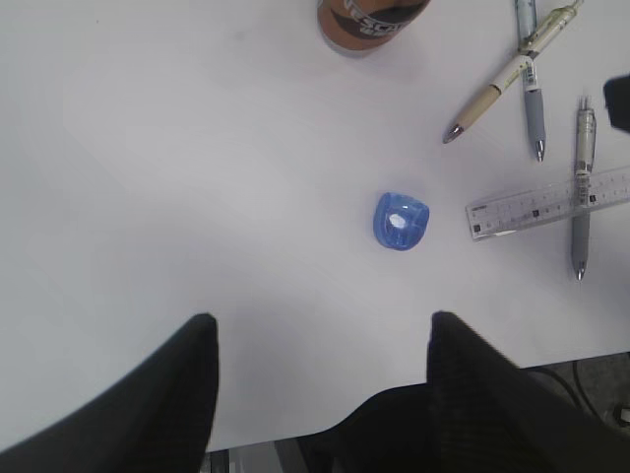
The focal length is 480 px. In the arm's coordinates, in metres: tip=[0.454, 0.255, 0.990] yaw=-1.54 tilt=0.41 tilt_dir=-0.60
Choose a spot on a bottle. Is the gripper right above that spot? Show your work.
Bottle: pixel (355, 25)
Going straight down, the gripper lands at: (240, 251)
Offset right in the picture ≈ 0.066 m
Offset up in the picture ≈ 0.145 m
Picture right, in the arm's axes = (cos(yaw), sin(yaw)) = (cos(-1.54), sin(-1.54)) = (0.031, -1.000)
Picture up, in the arm's axes = (-sin(yaw), cos(yaw)) = (1.000, 0.031)
Move = offset right × picture right + offset up × picture up = 0.066 × (0.031, -1.000) + 0.145 × (1.000, 0.031) = (0.147, -0.062) m
New position = tip + move = (0.454, 0.255) + (0.147, -0.062) = (0.601, 0.193) m
Distance to move = √(0.147² + (-0.062)²) = 0.160 m
Lined up (within 0.02 m)? 0.160 ≥ 0.02, so no
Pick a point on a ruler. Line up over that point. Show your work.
Ruler: pixel (495, 217)
Going straight down, the gripper lands at: (240, 251)
Offset right in the picture ≈ 0.202 m
Offset up in the picture ≈ 0.023 m
Picture right, in the arm's axes = (cos(yaw), sin(yaw)) = (cos(-1.54), sin(-1.54)) = (0.031, -1.000)
Picture up, in the arm's axes = (-sin(yaw), cos(yaw)) = (1.000, 0.031)
Move = offset right × picture right + offset up × picture up = 0.202 × (0.031, -1.000) + 0.023 × (1.000, 0.031) = (0.029, -0.201) m
New position = tip + move = (0.454, 0.255) + (0.029, -0.201) = (0.483, 0.054) m
Distance to move = √(0.029² + (-0.201)²) = 0.203 m
Lined up to begin with (within 0.02 m)? 0.203 ≥ 0.02, so no
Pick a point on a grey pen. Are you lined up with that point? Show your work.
Grey pen: pixel (535, 125)
Going straight down, the gripper lands at: (240, 251)
Offset right in the picture ≈ 0.230 m
Offset up in the picture ≈ 0.096 m
Picture right, in the arm's axes = (cos(yaw), sin(yaw)) = (cos(-1.54), sin(-1.54)) = (0.031, -1.000)
Picture up, in the arm's axes = (-sin(yaw), cos(yaw)) = (1.000, 0.031)
Move = offset right × picture right + offset up × picture up = 0.230 × (0.031, -1.000) + 0.096 × (1.000, 0.031) = (0.103, -0.227) m
New position = tip + move = (0.454, 0.255) + (0.103, -0.227) = (0.557, 0.028) m
Distance to move = √(0.103² + (-0.227)²) = 0.249 m
Lined up (within 0.02 m)? 0.249 ≥ 0.02, so no
